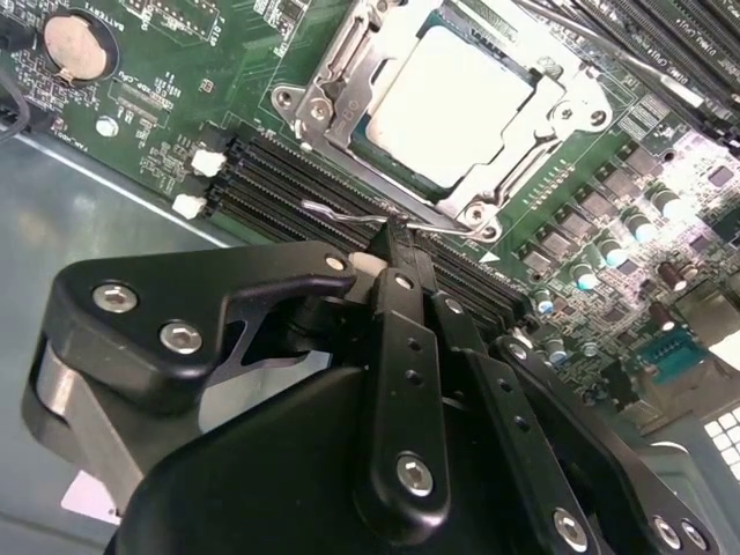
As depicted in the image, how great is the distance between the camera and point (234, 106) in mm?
164

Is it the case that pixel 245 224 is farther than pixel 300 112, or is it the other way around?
pixel 245 224

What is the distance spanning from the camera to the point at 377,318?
3.90 inches

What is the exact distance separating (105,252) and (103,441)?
0.506ft

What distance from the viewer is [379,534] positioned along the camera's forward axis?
0.194 feet

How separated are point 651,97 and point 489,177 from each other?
59mm

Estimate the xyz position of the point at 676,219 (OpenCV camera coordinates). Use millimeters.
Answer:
(121, -22, 178)

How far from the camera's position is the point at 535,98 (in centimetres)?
15.0

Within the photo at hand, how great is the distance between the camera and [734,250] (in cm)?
18.4

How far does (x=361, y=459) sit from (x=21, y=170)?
184mm

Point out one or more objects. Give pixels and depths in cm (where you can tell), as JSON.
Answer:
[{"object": "thin wire locking lever", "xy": [319, 208]}, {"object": "cpu cover", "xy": [348, 87], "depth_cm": 15.1}, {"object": "green motherboard", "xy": [163, 81], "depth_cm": 16.1}]

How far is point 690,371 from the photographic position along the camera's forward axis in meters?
0.205

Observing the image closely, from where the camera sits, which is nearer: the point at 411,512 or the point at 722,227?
the point at 411,512

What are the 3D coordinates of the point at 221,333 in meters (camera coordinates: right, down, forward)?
(-0.024, 0.010, 0.075)

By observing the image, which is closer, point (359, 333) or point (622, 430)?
point (359, 333)

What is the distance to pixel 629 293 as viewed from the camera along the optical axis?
20.0 centimetres

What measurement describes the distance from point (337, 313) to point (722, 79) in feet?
0.479

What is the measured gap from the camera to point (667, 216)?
16.8cm
